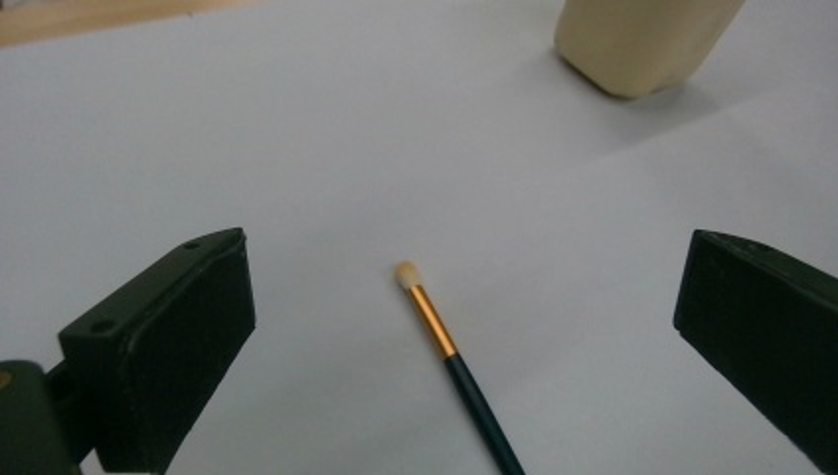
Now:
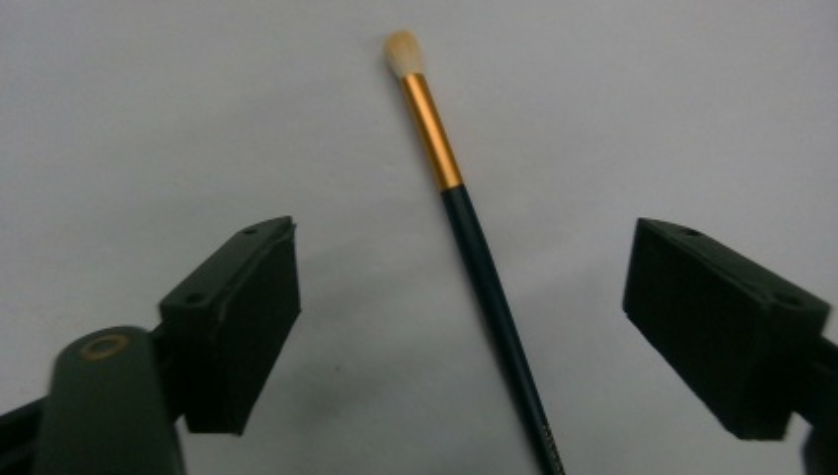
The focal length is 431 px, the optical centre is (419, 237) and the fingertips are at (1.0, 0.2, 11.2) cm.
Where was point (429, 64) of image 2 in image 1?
[425, 279]
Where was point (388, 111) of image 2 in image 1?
[400, 312]
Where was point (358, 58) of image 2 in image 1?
[377, 281]
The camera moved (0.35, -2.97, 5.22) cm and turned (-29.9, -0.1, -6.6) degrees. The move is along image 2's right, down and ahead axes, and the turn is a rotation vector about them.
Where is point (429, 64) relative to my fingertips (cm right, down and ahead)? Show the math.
Same point in image 1: (425, 279)
Lens distortion: small
Without the rotation = (425, 279) rotated by (29.9, 0.1, 6.6) degrees = (435, 43)
Parallax in y = 43 - 64 = -21 px
Pixels from centre = 43 - 237 = -194 px
Depth = (focal length * move down - pixels from centre * move ahead) / parallax = (431 * (-2.97) - (-194) * 5.22) / (-21) = (-1280.07 - (-1012.68)) / (-21) = -267.39 / (-21) = 12.7 cm
Right of the camera = (x - centre x) * depth / focal length = (429 - 419) * 12.7 / 431 = 0.3 cm
Down from the camera = (y - centre y) * depth / focal length = (64 - 237) * 12.7 / 431 = -5.1 cm
From the fingertips = (right, down, depth) - fingertips = (0.3, -5.1, 12.7) - (1.0, 0.2, 11.2) = (-0.7, -5.3, 1.5) cm
Between the fingers? no
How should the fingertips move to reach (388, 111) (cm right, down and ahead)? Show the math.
Same point in image 1: (400, 312)
Lens distortion: small
Without the rotation = (400, 312) rotated by (29.9, 0.1, 6.6) degrees = (405, 78)
Parallax in y = 78 - 111 = -33 px
Pixels from centre = 78 - 237 = -159 px
Depth = (focal length * move down - pixels from centre * move ahead) / parallax = (431 * (-2.97) - (-159) * 5.22) / (-33) = (-1280.07 - (-829.98)) / (-33) = -450.09 / (-33) = 13.6 cm
Right of the camera = (x - centre x) * depth / focal length = (388 - 419) * 13.6 / 431 = -1.0 cm
Down from the camera = (y - centre y) * depth / focal length = (111 - 237) * 13.6 / 431 = -4.0 cm
From the fingertips = (right, down, depth) - fingertips = (-1.0, -4.0, 13.6) - (1.0, 0.2, 11.2) = (-2.0, -4.2, 2.4) cm
Between the fingers? no
